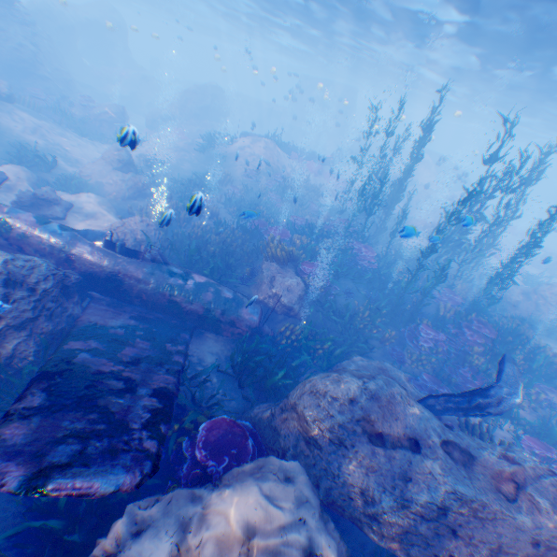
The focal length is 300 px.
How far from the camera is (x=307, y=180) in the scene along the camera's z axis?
24.3m

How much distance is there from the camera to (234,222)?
15292 millimetres

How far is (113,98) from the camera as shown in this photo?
33460 mm

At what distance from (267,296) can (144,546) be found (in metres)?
7.52

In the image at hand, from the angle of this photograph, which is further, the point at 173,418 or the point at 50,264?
the point at 50,264

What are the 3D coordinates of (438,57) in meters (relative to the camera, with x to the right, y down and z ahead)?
(12.47, -17.20, 23.03)

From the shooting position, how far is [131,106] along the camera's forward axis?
35.6 m

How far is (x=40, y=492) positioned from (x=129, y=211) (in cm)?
1303

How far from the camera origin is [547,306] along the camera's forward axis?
17469 millimetres

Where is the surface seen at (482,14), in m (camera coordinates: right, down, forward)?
(10.03, -12.98, 14.52)

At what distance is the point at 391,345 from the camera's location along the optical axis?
1200 cm

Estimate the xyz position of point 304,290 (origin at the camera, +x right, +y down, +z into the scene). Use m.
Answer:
(0.94, 0.42, 10.96)

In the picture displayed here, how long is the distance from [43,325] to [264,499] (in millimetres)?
5674

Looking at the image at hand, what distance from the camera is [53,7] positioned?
1082 inches

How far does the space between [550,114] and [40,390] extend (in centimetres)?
4222

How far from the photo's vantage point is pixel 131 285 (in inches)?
323

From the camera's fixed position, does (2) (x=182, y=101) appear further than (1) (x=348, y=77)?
No

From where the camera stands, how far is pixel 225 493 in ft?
14.0

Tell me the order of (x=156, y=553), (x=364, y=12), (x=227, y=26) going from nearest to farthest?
(x=156, y=553) < (x=364, y=12) < (x=227, y=26)

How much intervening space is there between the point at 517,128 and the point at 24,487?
191 feet

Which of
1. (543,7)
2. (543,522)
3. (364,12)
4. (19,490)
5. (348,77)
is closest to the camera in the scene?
(19,490)

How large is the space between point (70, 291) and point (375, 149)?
1705 inches

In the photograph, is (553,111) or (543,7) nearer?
(543,7)
